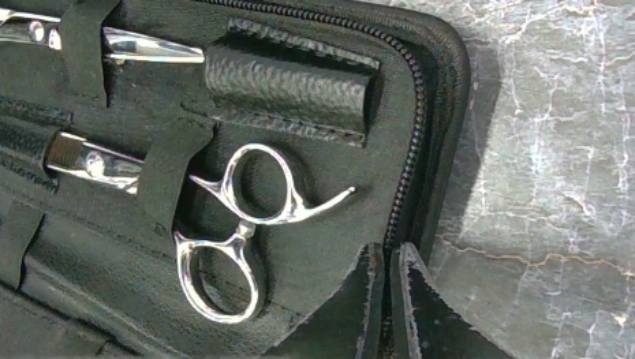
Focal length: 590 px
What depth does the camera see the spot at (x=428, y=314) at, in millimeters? about 94 millimeters
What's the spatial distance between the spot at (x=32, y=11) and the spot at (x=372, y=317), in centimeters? about 19.4 centimeters
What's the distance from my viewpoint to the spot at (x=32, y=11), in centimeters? about 23.0 centimeters
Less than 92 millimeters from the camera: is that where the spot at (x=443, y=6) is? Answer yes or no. no
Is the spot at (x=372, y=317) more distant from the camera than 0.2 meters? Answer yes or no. no
